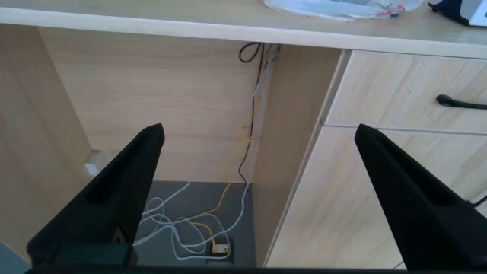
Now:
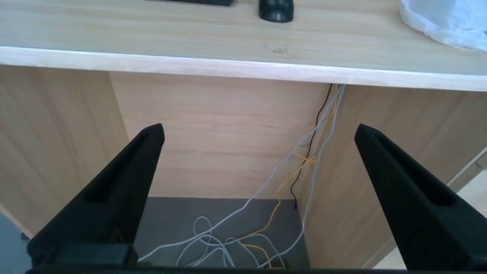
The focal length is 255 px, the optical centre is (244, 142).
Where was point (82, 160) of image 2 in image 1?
[10, 130]
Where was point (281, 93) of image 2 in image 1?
[213, 75]
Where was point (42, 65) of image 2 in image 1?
out of view
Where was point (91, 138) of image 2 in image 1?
[23, 112]
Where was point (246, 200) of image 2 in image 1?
[201, 183]
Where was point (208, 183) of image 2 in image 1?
[162, 165]
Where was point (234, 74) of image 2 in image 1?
[15, 21]
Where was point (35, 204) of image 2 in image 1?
out of view
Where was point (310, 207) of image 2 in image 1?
[255, 188]
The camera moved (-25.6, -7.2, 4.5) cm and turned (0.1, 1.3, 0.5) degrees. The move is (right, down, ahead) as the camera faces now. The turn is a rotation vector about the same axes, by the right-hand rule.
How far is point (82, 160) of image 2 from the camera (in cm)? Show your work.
Match in image 1: (10, 130)
Lens distortion: small
With the camera's turn undone = (10, 130) rotated by (-0.1, -1.3, -0.5) degrees = (-1, 132)
Shift in x = -1 - 82 = -83 px
Pixels from centre = -1 - 244 = -245 px
Depth = (focal length × move right - pixels from centre × move ahead) / shift = (255 × (-25.6) - (-245) × 4.5) / (-83) = (-6528 - (-1102.5)) / (-83) = -5425.5 / (-83) = 65.4 cm
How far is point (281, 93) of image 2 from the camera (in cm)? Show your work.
Match in image 1: (213, 75)
Lens distortion: small
With the camera's turn undone = (213, 75) rotated by (-0.1, -1.3, -0.5) degrees = (207, 76)
Shift in x = 207 - 281 = -74 px
Pixels from centre = 207 - 244 = -37 px
Depth = (focal length × move right - pixels from centre × move ahead) / shift = (255 × (-25.6) - (-37) × 4.5) / (-74) = (-6528 - (-166.5)) / (-74) = -6361.5 / (-74) = 86.0 cm
